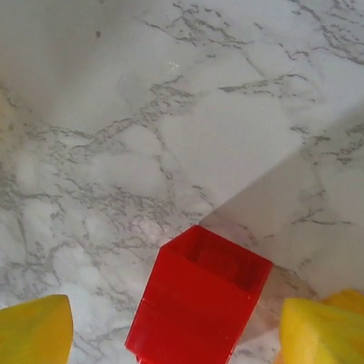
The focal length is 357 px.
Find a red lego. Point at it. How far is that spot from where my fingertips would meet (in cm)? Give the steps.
Where the fingertips would meet: pixel (176, 315), depth ≈ 9.3 cm
Red lego: pixel (197, 315), depth ≈ 10.3 cm
Forward = object depth - fingertip depth = 10.3 - 9.3 = 1.0 cm
Right of the fingertips ≈ 0.6 cm
Down from the fingertips ≈ 0.4 cm
Total distance = sqrt(forward^2 + right^2 + down^2) = sqrt(1.0^2 + 0.6^2 + 0.4^2) = 1.2 cm
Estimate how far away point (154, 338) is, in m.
0.11
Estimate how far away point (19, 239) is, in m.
0.17
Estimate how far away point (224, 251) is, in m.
0.12
